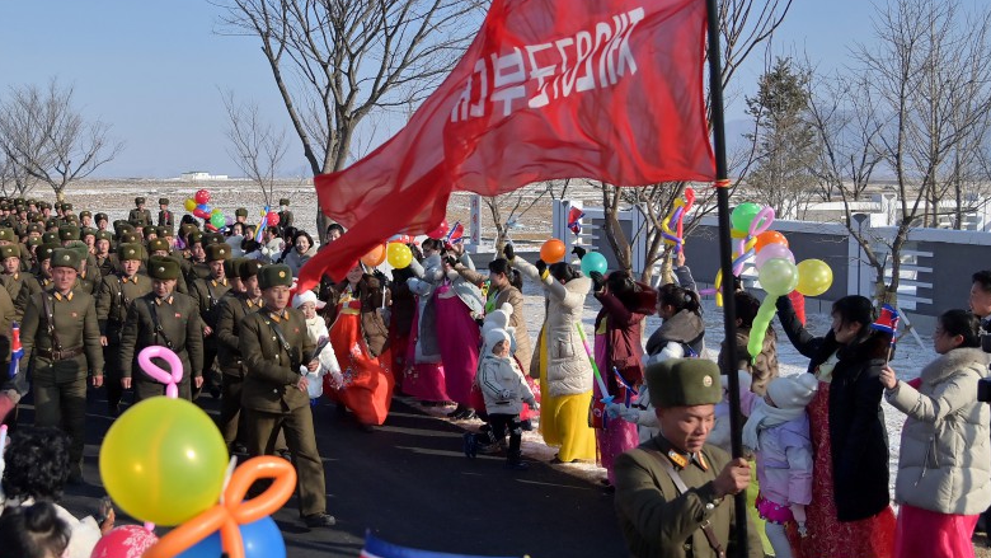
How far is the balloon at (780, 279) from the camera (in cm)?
596.5
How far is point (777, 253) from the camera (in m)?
7.199
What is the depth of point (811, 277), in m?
6.438
